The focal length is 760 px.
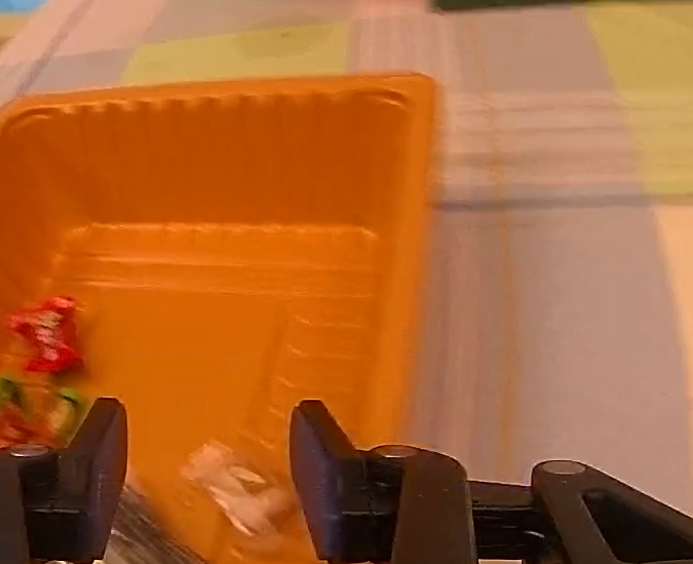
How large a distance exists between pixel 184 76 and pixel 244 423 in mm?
262

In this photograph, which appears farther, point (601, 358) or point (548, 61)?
point (548, 61)

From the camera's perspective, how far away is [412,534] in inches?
3.14

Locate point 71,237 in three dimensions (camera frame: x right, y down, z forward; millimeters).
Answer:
(-140, -22, 374)

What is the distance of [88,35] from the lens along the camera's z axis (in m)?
0.529

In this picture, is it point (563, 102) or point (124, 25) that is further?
point (124, 25)

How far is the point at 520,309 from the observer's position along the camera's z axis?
310mm

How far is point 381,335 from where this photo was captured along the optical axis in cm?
23.0

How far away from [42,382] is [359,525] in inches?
10.11

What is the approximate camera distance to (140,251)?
36.3 centimetres

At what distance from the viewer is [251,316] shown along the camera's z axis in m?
0.326

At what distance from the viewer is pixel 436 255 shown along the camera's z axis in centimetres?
33.5

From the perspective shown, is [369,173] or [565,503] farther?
[369,173]

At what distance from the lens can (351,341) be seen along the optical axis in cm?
31.0

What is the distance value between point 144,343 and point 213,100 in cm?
11.1

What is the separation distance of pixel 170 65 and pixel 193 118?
0.163 m

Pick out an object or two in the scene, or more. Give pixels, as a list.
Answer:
- small clear sachet (236, 485)

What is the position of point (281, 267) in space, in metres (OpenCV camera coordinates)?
(-0.029, -0.006, 0.342)
